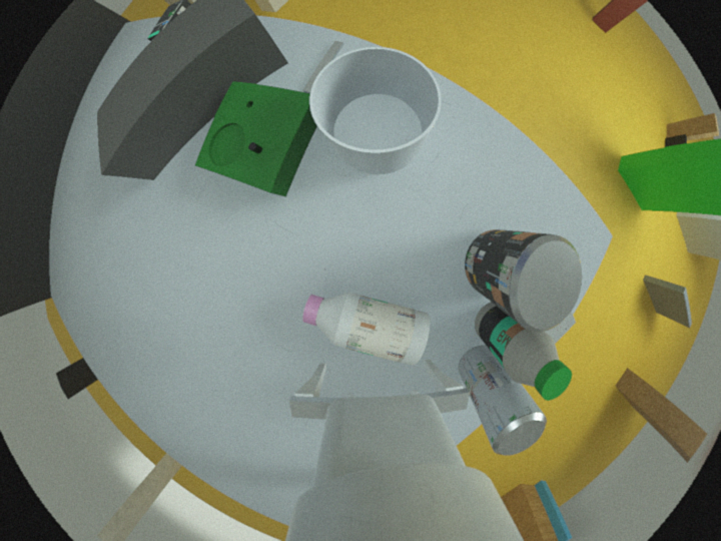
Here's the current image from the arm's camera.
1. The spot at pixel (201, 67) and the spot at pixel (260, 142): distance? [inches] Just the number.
4.6
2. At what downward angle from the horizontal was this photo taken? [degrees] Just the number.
78
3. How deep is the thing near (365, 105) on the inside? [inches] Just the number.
3.2
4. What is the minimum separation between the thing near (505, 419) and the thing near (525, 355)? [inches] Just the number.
0.2
